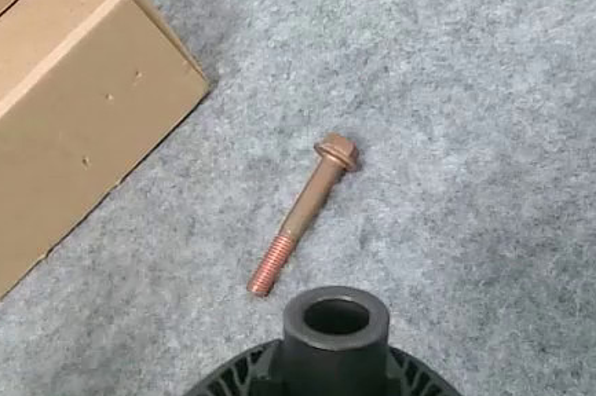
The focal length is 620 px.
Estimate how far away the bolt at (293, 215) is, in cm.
26.0
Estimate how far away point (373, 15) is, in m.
0.298
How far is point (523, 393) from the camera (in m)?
0.214
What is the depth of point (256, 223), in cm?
27.5
